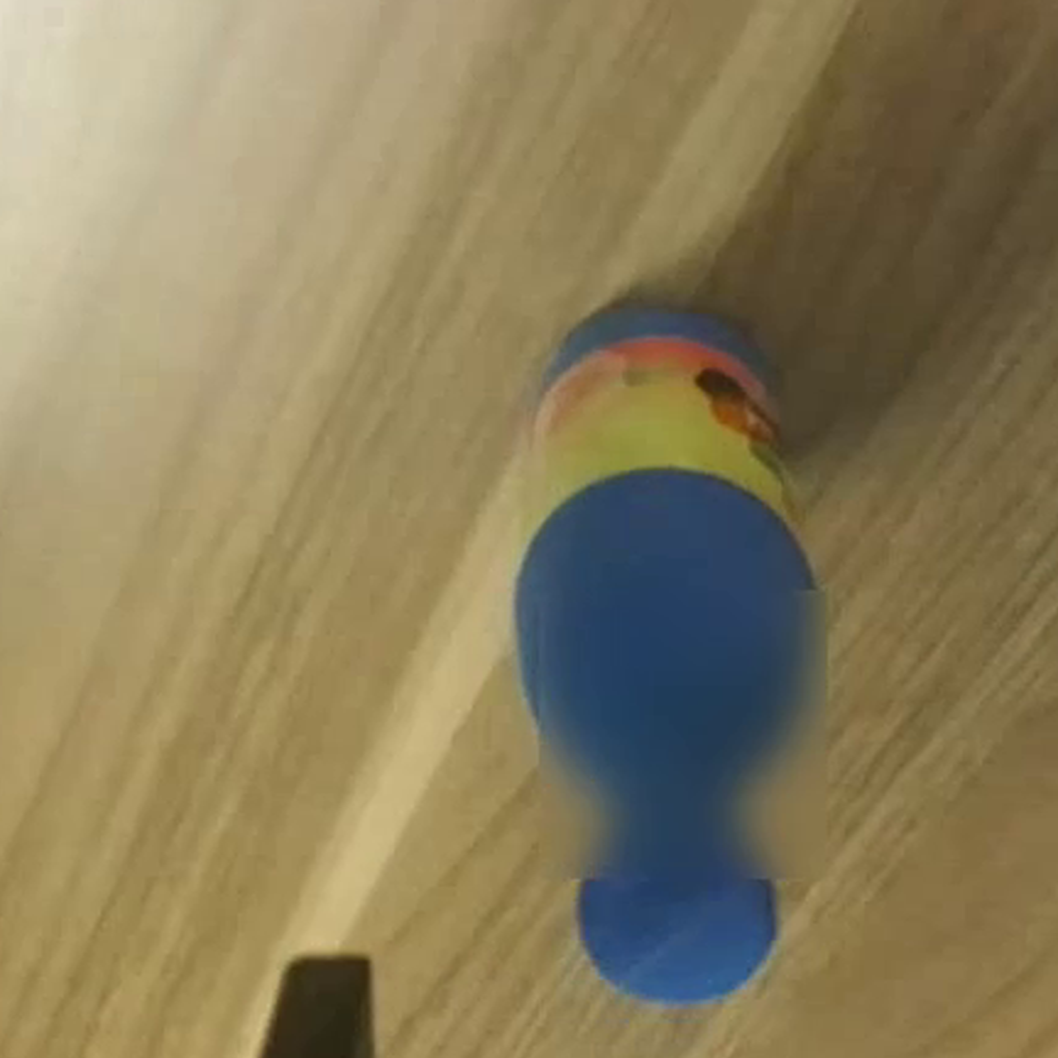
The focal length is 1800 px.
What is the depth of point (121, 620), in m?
0.27
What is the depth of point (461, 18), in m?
0.21
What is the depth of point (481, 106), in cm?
22.1
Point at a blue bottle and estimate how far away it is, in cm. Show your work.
Pixel: (667, 620)
Endpoints: (513, 655), (821, 655)
Size in pixels = 821 - 513 = 308 px
True size ≈ 3.2 cm
Distance from the camera = focal length * true size / size in pixels = 1800 * 3.2 / 308 = 18.7 cm
